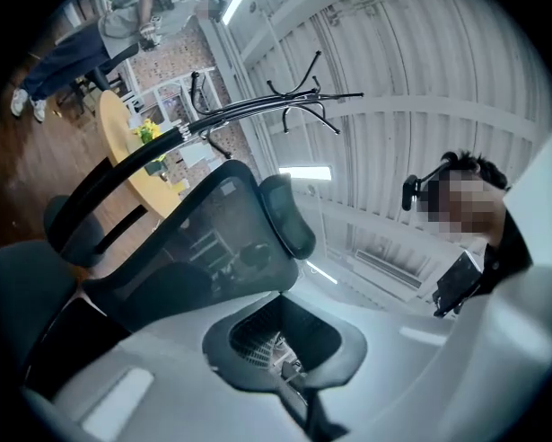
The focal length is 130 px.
Prompt: depth of the spot at pixel (370, 250)
Answer in feet.
Response: 7.4

Prompt: Report the depth value at the spot at pixel (385, 298). Answer in feet.
Response: 7.0

Prompt: For this photo, is the spot at pixel (237, 213) or the spot at pixel (309, 282) closer to the camera?
Response: spot at pixel (237, 213)

Prompt: Checking: how far is the spot at pixel (372, 228) from my camera right now, in feet?
Response: 6.3

Prompt: is the spot at pixel (359, 202) nearer to camera compared to the spot at pixel (398, 234)
Return a boolean.
Response: false

Prompt: The spot at pixel (385, 298) from the spot at pixel (237, 213), distance, in feet?
Response: 11.1

